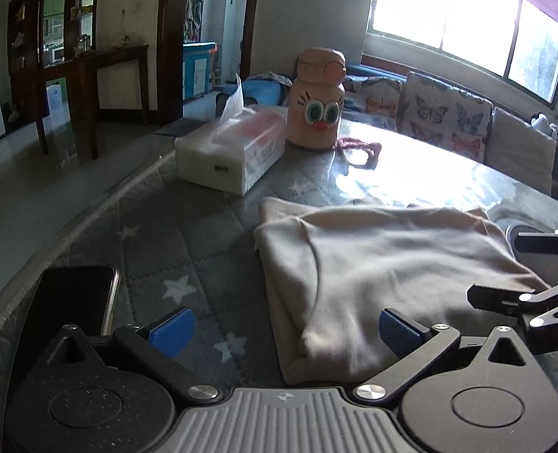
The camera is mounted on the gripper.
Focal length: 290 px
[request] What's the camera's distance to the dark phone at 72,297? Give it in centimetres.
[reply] ~16 centimetres
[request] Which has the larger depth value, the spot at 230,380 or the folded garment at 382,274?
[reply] The folded garment at 382,274
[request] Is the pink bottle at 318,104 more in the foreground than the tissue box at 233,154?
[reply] No
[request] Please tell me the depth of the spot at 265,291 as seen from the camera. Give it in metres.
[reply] ~0.20 metres
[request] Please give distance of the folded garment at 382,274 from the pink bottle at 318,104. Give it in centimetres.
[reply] ~27 centimetres
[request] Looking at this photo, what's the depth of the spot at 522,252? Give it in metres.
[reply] ~0.28 metres
